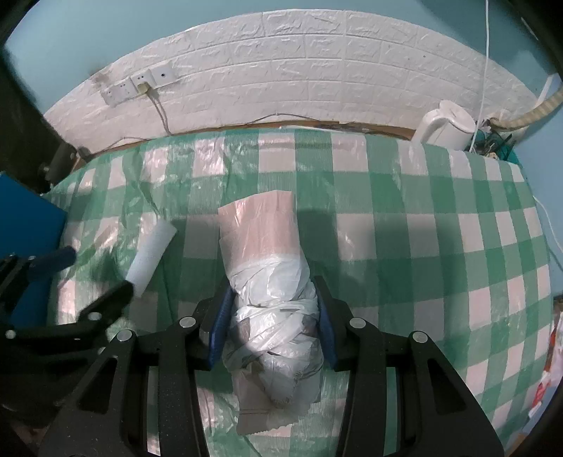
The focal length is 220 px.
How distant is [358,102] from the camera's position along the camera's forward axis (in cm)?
54.2

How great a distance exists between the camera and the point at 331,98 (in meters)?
0.55

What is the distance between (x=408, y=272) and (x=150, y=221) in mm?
217

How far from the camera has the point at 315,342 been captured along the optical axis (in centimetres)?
7.9

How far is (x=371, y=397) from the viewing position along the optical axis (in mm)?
40

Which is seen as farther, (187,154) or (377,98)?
(377,98)

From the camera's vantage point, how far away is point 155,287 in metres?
0.15

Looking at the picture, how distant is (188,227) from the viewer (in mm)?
167

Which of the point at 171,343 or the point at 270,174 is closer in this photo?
the point at 171,343

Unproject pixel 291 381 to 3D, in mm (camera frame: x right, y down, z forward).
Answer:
(7, 59, 69)

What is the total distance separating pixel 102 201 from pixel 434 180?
12.93 inches

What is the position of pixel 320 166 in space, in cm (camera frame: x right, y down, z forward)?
(3.8, -4.9, 16.4)

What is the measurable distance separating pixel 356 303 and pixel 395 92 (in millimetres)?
637

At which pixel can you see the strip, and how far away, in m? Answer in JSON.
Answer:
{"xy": [151, 257], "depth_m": 0.154}

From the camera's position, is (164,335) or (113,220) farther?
(113,220)

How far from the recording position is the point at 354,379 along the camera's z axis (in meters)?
0.05

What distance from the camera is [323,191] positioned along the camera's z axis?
162 millimetres

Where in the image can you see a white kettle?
[447, 127]
